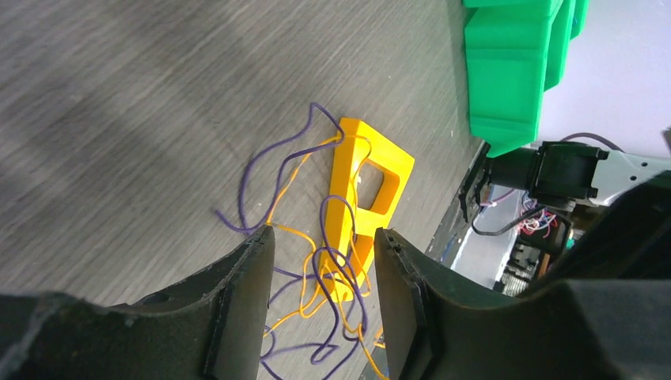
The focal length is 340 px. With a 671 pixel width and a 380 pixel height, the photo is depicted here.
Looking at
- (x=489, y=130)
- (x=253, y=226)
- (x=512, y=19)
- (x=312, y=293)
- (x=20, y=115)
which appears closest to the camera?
(x=20, y=115)

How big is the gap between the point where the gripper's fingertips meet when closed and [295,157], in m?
0.068

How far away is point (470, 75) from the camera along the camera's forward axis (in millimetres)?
386

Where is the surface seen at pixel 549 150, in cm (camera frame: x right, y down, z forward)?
(28.8, -5.4, 45.8)

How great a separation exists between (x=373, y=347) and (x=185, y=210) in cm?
28.2

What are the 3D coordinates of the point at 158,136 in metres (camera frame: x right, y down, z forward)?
(-0.071, -0.022, 0.137)

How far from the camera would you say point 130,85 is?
12.5 centimetres

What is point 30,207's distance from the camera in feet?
0.362

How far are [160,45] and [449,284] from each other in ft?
0.430

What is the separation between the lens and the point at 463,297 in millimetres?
71

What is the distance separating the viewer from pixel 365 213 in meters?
0.251

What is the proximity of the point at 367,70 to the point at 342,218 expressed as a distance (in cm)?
10.4

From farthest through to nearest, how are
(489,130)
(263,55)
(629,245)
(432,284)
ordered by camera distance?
(489,130) → (263,55) → (629,245) → (432,284)

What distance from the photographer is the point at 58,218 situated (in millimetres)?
117

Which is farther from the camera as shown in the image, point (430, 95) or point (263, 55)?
point (430, 95)

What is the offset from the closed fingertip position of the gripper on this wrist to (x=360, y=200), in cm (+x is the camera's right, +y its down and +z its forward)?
(2.3, -1.1, 12.0)

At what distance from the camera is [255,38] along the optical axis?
0.162m

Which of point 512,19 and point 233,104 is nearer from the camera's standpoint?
point 233,104

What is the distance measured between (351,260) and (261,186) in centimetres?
10.3

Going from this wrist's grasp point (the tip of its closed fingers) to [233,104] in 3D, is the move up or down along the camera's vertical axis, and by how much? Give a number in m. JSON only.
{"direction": "up", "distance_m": 0.059}

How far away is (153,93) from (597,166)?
0.487 meters

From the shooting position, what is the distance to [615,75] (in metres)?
0.628

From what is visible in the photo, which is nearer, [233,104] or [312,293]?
[233,104]

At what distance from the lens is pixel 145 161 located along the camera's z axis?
0.443 feet

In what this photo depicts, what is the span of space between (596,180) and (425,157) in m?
0.238

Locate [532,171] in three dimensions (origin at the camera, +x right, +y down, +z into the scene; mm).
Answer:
(274, -27, 471)

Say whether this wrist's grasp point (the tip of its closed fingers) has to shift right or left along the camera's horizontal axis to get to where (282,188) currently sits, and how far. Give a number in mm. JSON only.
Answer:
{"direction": "left", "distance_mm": 27}
